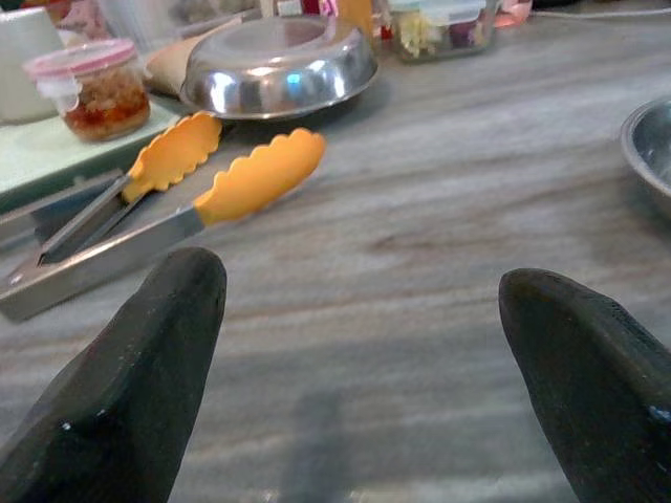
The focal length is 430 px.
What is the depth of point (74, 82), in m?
0.289
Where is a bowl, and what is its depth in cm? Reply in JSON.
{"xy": [274, 67], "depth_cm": 30.2}
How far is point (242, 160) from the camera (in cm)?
22.4
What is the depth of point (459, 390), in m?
0.142
